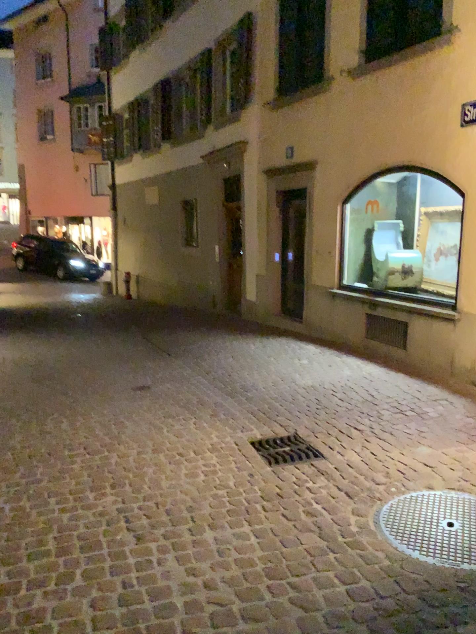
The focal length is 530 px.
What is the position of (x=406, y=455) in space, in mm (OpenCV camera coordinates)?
(1084, 932, 3355)

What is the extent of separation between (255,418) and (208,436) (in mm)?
508

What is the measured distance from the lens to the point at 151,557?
7.44 feet

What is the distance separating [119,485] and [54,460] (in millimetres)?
588

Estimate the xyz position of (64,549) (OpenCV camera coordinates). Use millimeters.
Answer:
(-759, 1056, 2311)

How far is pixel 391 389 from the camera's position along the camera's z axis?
474cm

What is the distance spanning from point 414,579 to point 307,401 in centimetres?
241

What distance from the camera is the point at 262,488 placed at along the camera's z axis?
9.71 ft

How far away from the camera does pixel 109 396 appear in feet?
15.4

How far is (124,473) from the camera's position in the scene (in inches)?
123

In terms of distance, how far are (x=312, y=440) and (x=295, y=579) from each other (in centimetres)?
157

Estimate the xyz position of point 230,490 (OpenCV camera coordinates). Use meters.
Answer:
(-0.04, 1.01, 2.93)

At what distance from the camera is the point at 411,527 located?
8.28 feet

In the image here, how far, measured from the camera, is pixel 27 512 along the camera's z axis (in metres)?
2.63

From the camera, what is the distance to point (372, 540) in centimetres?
242

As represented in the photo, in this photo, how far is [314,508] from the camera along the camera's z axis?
8.95ft
